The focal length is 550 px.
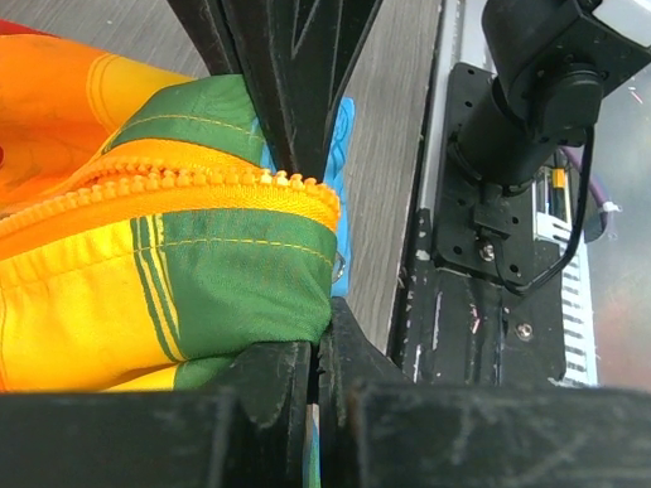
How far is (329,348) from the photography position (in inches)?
3.96

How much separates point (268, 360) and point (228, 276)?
20mm

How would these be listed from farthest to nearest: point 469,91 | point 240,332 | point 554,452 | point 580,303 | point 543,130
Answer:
point 469,91
point 580,303
point 543,130
point 240,332
point 554,452

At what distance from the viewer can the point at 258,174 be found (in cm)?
11.3

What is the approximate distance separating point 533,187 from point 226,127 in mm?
327

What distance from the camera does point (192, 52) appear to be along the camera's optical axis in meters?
0.394

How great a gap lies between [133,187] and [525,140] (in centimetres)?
29.2

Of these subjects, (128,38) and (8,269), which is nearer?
(8,269)

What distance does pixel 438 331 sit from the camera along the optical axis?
33.0 cm

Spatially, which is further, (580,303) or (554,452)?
(580,303)

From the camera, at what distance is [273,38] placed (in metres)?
0.125

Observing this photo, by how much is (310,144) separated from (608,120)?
426 mm

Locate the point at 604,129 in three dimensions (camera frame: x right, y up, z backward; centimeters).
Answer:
(24.2, 10.0, -47.0)

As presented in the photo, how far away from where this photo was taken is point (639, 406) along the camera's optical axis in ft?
0.111

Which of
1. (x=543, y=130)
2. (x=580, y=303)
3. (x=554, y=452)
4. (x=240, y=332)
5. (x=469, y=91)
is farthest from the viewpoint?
(x=469, y=91)

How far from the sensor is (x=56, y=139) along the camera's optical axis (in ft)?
0.689

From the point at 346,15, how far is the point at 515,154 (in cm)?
23.5

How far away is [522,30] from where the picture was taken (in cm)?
29.2

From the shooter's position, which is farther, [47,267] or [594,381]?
[594,381]

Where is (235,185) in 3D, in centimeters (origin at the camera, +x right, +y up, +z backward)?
(-1.8, 1.2, -11.1)

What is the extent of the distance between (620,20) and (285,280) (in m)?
0.246

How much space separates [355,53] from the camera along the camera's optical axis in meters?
0.153

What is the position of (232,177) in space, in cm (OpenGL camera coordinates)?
(-1.9, 1.4, -11.1)
